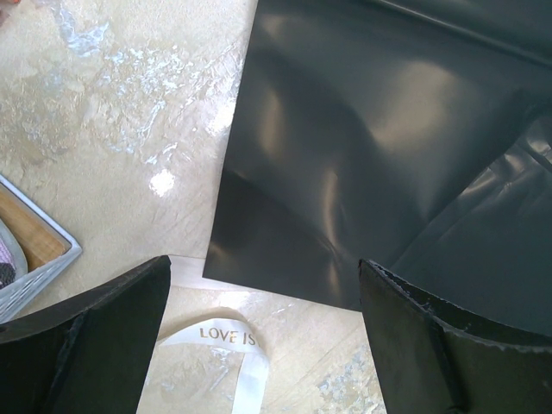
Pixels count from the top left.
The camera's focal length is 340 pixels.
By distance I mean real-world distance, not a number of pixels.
Input: What's the spatial distance between the spot at pixel [486, 299] and the spot at pixel [339, 157]?
Output: 7.9 inches
Input: Along the viewing direction, how far away is the spot at pixel [159, 15]?
Output: 9.8 inches
Input: Which lies at the greater depth: the spot at pixel [477, 398] or the spot at pixel [128, 125]?
Output: the spot at pixel [128, 125]
Input: In this picture, how far from the camera is the spot at pixel [486, 299]?
Output: 12.6 inches
Input: For this image, determine the depth of the spot at pixel [427, 216].
Output: 11.9 inches
